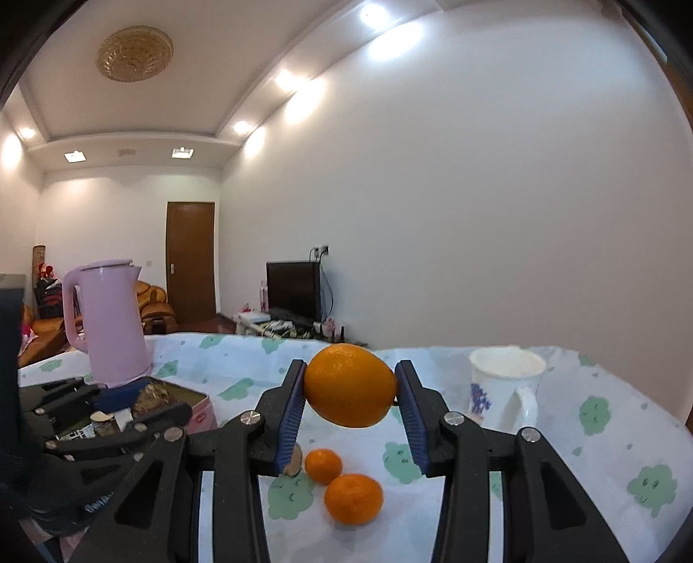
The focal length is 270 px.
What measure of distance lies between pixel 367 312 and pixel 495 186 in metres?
1.063

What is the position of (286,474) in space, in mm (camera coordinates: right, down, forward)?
(-63, 174, 216)

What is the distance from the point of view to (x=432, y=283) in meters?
1.341

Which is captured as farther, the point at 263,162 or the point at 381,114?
the point at 263,162

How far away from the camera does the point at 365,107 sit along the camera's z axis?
152.5 centimetres

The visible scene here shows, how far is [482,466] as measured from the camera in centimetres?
5.3

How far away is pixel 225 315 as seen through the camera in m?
3.926

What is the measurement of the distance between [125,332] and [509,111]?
5.291ft

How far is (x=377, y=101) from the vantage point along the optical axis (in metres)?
1.440

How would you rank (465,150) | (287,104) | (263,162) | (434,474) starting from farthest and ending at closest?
(263,162)
(287,104)
(465,150)
(434,474)

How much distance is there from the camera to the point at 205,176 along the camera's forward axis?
3754 mm

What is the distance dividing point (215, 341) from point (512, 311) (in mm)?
1152

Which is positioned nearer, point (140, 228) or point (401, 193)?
point (401, 193)

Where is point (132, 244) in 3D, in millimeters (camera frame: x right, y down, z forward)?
(-3368, -839, 3028)

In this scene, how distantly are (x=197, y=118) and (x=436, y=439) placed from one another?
3.876 metres

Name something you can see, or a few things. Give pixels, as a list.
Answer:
- small brown fruit [295, 464]
- tin [197, 399]

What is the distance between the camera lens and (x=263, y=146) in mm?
2663

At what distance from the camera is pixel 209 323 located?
3.750 metres
